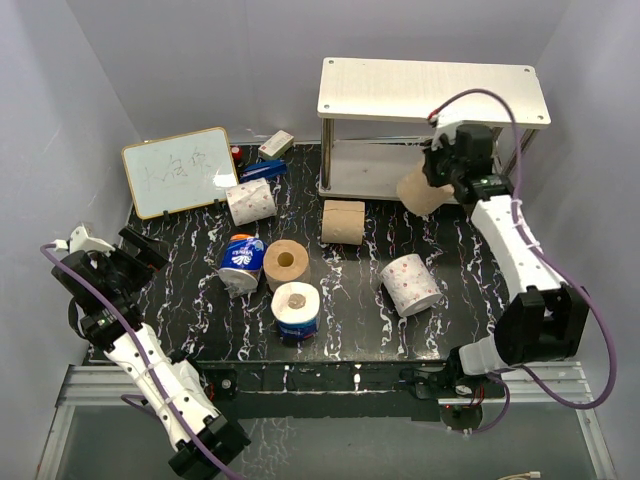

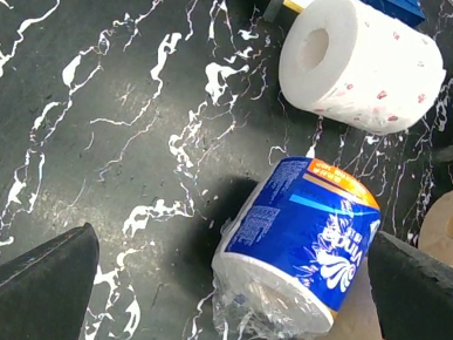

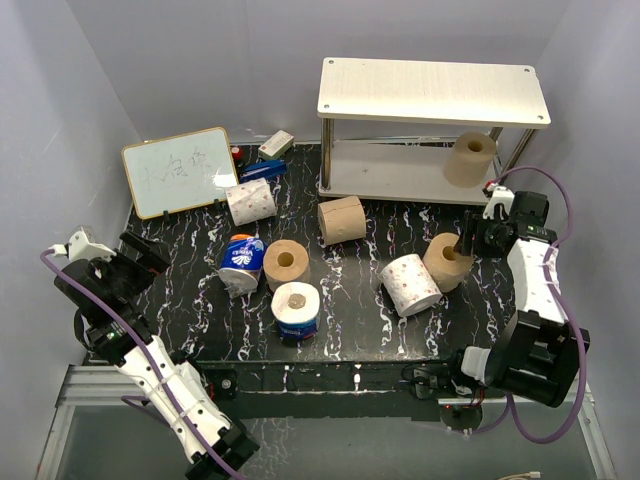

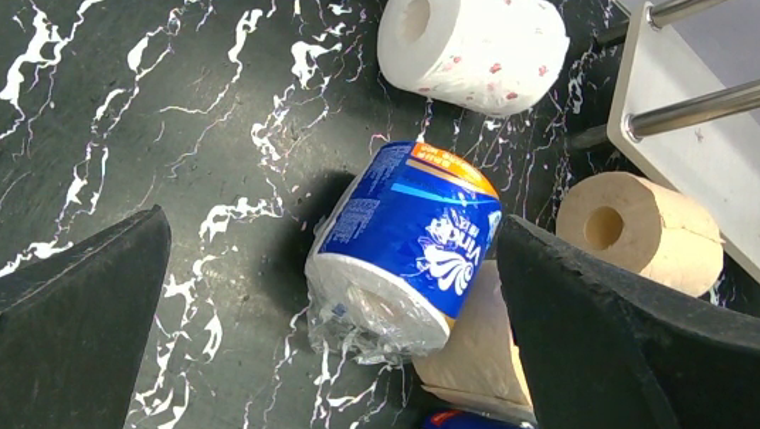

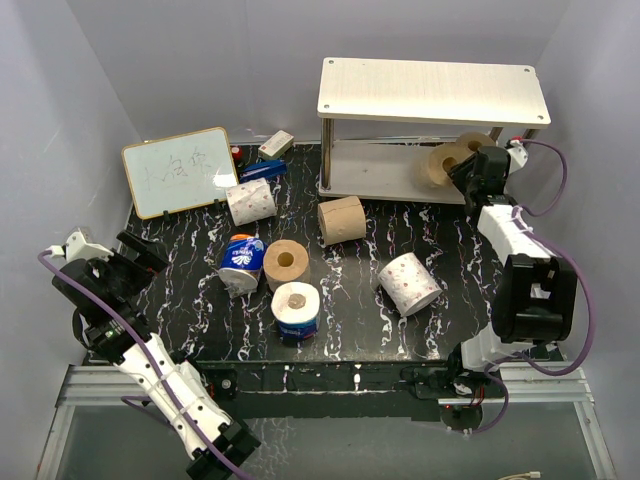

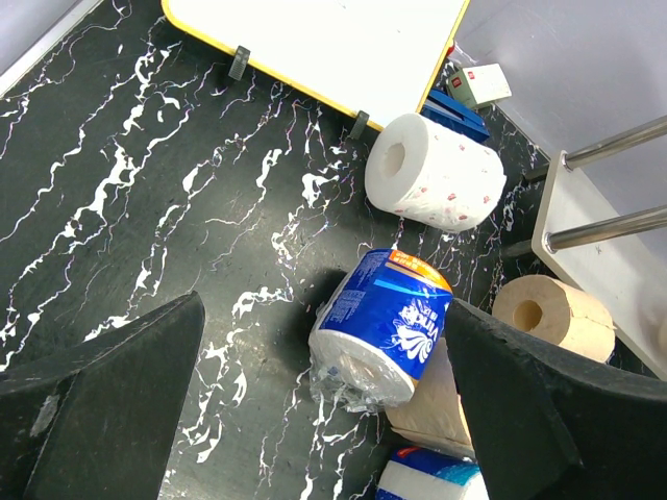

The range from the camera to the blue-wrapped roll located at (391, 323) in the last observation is 33.8 cm.
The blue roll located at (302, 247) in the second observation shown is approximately 10.5 cm in width.
